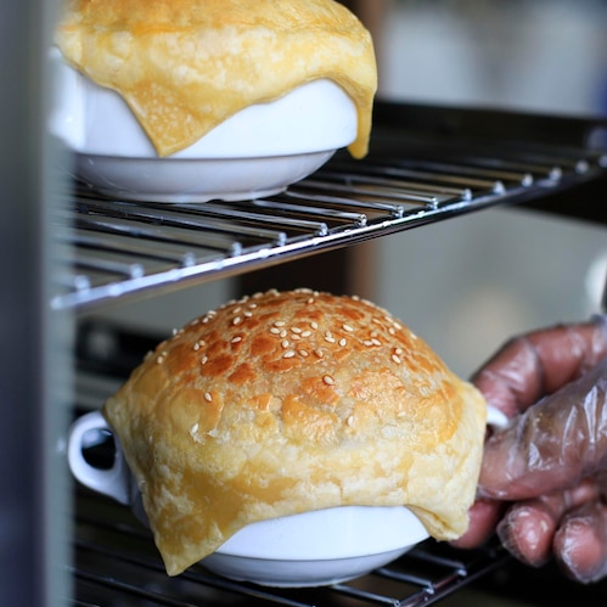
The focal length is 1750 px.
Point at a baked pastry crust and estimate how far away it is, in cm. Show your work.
Pixel: (293, 421)
Opposite edges: (114, 432), (483, 410)
Size in the image = sqrt((483 - 114)**2 + (432 - 410)**2) = 370 px
Real size ~ 11.6 cm
Distance from the camera = focal length * real size / size in the image = 1750 * 11.6 / 370 = 54.9 cm
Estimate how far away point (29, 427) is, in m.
0.438
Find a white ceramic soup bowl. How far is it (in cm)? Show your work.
Pixel: (271, 535)
Opposite edges: (71, 470), (406, 550)
Size in the image = sqrt((406 - 71)**2 + (550 - 470)**2) = 344 px
Real size ~ 11.0 cm
Distance from the camera = focal length * real size / size in the image = 1750 * 11.0 / 344 = 56.0 cm
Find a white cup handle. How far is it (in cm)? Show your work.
Pixel: (93, 473)
Opposite edges: (76, 420), (123, 504)
Size in the image = sqrt((123 - 76)**2 + (504 - 420)**2) = 96 px
Real size ~ 3.2 cm
Distance from the camera = focal length * real size / size in the image = 1750 * 3.2 / 96 = 58.3 cm
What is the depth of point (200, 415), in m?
0.545
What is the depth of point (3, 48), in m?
0.422
